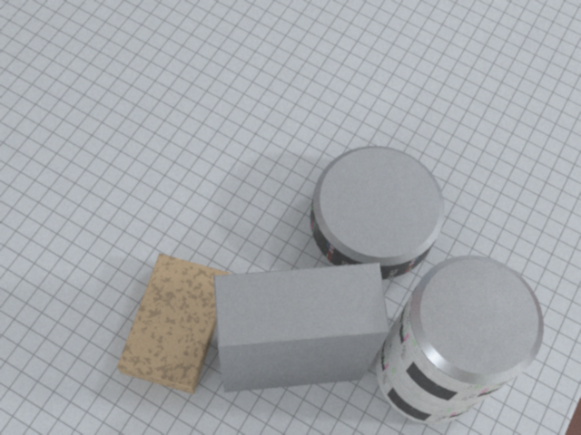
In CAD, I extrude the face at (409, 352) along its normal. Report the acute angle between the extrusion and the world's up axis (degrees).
90 deg
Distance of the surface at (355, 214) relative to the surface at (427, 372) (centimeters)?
13.5 cm
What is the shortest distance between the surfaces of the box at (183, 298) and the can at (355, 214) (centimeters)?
6.1 cm
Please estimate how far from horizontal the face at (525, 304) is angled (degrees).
0 deg
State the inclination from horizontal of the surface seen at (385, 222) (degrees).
0 deg
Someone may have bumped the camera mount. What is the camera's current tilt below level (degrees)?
66 deg
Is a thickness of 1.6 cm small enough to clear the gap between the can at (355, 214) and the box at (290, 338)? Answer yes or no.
yes
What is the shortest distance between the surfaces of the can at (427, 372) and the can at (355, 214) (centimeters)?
3.0 cm
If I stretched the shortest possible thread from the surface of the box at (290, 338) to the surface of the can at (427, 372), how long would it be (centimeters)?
1.0 cm
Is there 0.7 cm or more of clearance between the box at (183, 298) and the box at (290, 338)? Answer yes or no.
no
